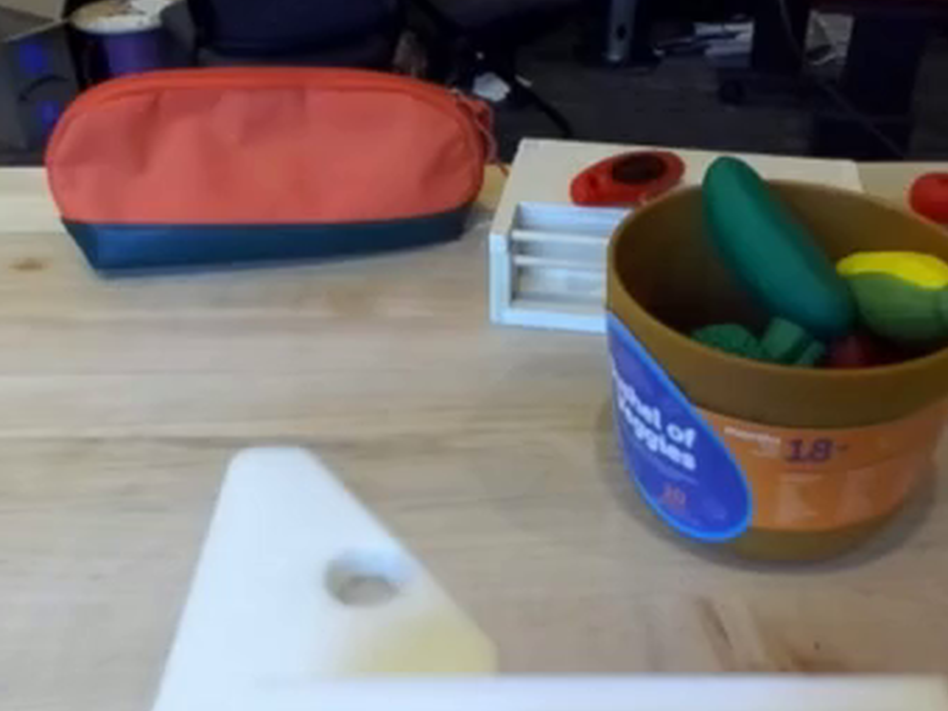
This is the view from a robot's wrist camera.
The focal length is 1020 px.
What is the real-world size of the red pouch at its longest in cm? 23.9
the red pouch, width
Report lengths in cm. 10.4
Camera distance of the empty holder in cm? 51.5
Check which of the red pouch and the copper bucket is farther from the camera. red pouch
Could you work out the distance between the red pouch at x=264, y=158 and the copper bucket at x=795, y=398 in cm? 33.0
